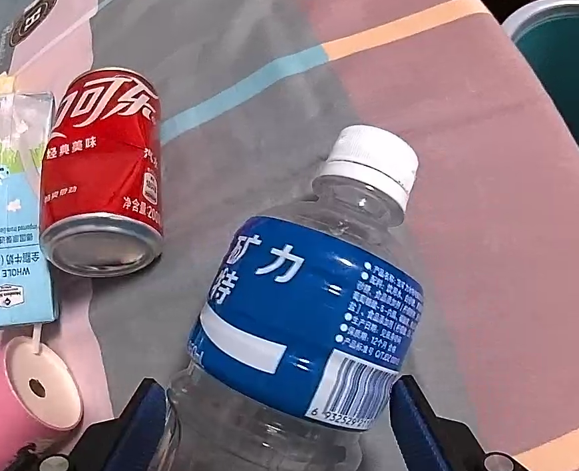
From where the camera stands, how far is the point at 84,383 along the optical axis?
0.603 ft

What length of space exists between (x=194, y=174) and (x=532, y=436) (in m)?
0.189

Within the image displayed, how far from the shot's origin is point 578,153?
145mm

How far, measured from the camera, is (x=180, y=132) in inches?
8.36

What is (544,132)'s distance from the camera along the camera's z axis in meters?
0.152

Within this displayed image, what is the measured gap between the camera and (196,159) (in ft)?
0.663

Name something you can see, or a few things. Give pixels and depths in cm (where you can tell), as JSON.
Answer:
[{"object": "striped tabletop", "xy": [353, 19], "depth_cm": 20.1}, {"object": "water bottle", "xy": [287, 379]}]

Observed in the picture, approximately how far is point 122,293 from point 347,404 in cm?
14.4

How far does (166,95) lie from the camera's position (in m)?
0.227

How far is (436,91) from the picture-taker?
0.567 feet

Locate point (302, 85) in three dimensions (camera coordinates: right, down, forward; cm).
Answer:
(0.7, -7.5, 19.6)

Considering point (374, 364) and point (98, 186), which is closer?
point (374, 364)

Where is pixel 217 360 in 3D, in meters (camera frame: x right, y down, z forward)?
(-0.016, 0.028, 0.088)

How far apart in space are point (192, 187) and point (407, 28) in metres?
0.139

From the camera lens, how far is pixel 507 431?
0.398 ft

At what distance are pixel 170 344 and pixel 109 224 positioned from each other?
0.198 feet

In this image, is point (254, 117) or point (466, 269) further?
point (254, 117)

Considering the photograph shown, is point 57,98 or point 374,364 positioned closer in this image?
point 374,364
